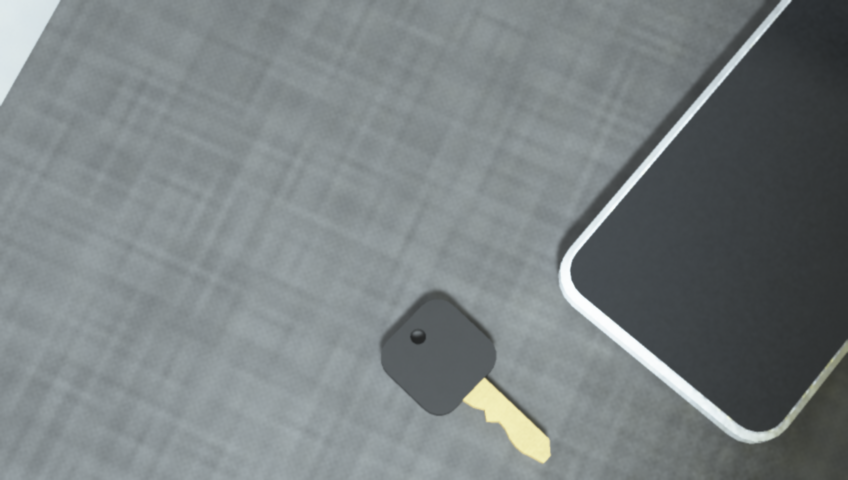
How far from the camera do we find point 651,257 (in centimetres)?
36.1

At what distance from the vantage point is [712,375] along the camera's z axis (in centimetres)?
35.4

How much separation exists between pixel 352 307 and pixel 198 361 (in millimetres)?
41

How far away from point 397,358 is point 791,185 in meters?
0.11

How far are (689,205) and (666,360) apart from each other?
40mm

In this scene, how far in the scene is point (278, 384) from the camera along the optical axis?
1.181 feet

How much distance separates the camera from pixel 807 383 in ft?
1.16

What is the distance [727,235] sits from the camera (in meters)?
0.36

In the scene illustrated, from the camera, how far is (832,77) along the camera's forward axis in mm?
374

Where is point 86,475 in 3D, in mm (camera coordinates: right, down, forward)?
(-83, 58, 354)

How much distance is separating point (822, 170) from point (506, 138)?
81 millimetres

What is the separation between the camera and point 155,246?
36.8cm

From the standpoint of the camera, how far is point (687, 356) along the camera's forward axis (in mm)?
355

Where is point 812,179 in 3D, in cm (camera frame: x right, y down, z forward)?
(9.9, -1.5, 36.7)

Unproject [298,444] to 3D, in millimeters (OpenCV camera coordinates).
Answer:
(-31, 50, 357)

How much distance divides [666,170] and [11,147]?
0.17m

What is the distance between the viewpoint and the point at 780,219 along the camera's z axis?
0.36m

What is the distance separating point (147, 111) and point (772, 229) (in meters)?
0.16
